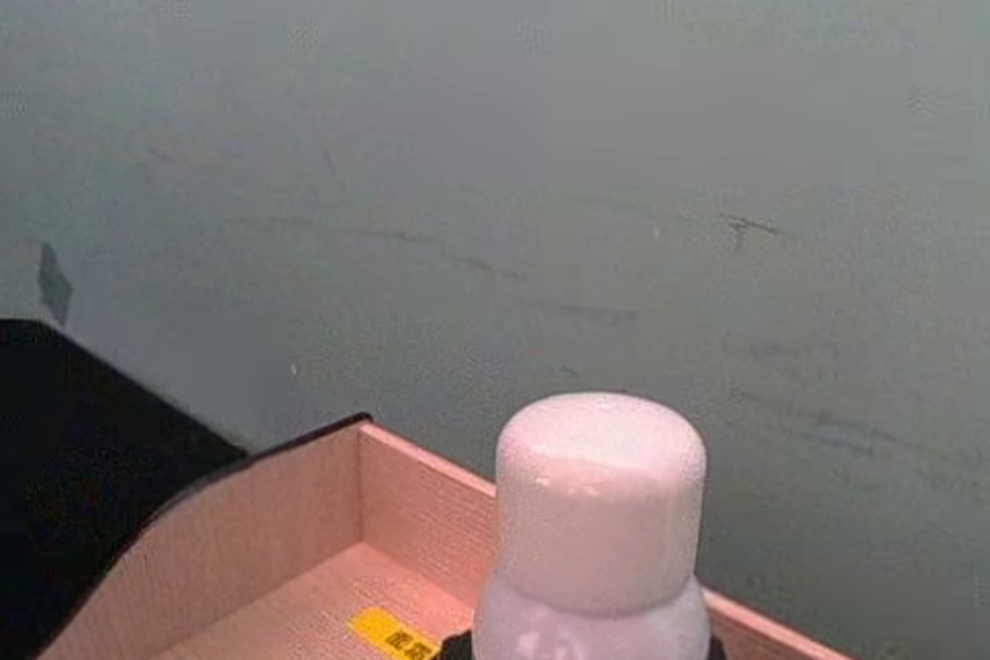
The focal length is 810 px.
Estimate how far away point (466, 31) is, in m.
0.32
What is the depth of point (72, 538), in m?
0.45
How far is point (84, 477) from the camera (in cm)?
50.7
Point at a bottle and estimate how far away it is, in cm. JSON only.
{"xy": [592, 616], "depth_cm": 12.1}
